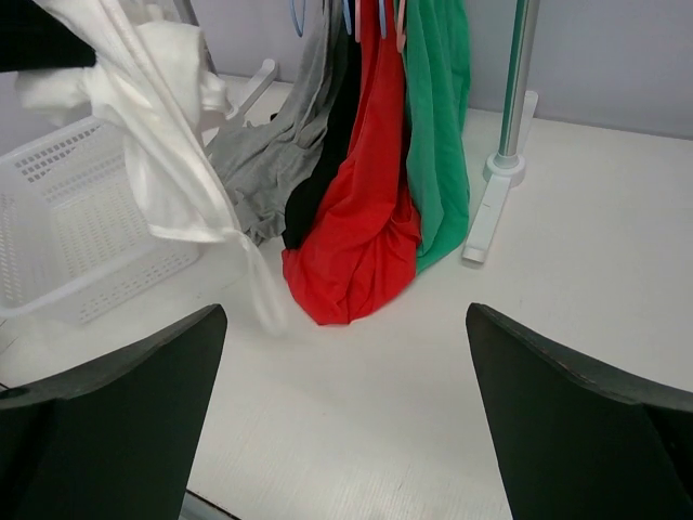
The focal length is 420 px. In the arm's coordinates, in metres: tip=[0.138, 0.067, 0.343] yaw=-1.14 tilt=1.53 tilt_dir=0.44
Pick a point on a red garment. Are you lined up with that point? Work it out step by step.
Red garment: pixel (354, 262)
Going straight down, the gripper lands at: (388, 487)
Offset right in the picture: about -0.028 m
Offset up in the picture: about 0.252 m
Picture right, in the arm's axes = (cos(yaw), sin(yaw)) = (cos(-1.14), sin(-1.14)) = (0.418, -0.909)
Picture up, in the arm's axes = (-sin(yaw), cos(yaw)) = (0.909, 0.418)
Move = offset right * picture right + offset up * picture up = -0.028 * (0.418, -0.909) + 0.252 * (0.909, 0.418) = (0.217, 0.131) m
Goal = tip + move = (0.138, 0.067) + (0.217, 0.131) = (0.355, 0.198) m
Length of the move = sqrt(0.217^2 + 0.131^2) = 0.253 m
Lined up (within 0.02 m)? 0.253 >= 0.02, so no
